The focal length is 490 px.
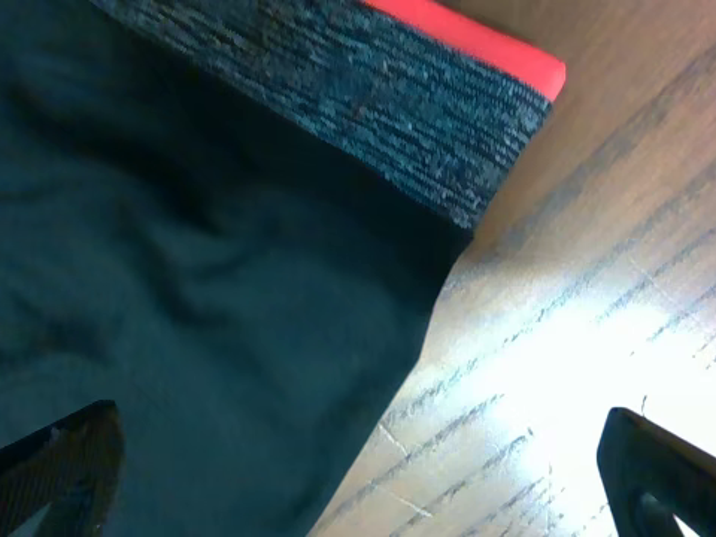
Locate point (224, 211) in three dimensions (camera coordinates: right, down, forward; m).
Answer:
(-0.042, -0.018, 0.154)

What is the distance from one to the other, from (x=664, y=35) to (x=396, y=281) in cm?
9.6

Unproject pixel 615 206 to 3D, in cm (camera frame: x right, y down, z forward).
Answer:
(7.2, -1.7, 13.4)

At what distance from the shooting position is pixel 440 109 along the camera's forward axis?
0.134 meters

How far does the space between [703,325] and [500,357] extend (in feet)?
0.188

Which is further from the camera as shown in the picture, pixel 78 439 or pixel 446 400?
pixel 446 400

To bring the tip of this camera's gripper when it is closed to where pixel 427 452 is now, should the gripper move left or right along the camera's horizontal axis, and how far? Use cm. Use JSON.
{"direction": "right", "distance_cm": 2.3}

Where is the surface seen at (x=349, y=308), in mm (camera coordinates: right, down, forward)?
(-3, 12, 153)

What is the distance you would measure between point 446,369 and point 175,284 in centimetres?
9.3

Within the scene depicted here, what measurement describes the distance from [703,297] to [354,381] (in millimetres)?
106

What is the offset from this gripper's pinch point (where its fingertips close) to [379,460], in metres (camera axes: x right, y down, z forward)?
(0.007, 0.031, 0.071)

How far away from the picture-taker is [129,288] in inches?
6.50

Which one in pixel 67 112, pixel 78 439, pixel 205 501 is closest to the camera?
pixel 78 439

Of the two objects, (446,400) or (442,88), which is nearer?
(442,88)

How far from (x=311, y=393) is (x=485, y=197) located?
8.5 centimetres

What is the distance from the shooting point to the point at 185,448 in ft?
0.574

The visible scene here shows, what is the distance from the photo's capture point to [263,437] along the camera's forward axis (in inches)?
6.66

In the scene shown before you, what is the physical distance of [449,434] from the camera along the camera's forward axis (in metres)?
0.159

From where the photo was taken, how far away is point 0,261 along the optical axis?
6.75 inches

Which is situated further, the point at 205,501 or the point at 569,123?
the point at 205,501

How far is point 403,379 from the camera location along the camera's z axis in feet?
0.513

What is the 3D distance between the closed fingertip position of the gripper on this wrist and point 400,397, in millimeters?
66

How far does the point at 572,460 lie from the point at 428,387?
51mm

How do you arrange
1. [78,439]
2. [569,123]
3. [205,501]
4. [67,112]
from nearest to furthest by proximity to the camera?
[78,439] < [569,123] < [67,112] < [205,501]

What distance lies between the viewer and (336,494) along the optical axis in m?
0.172

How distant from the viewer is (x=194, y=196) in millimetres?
155

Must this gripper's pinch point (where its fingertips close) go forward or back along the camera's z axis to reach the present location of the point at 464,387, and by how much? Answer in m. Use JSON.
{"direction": "forward", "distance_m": 0.059}
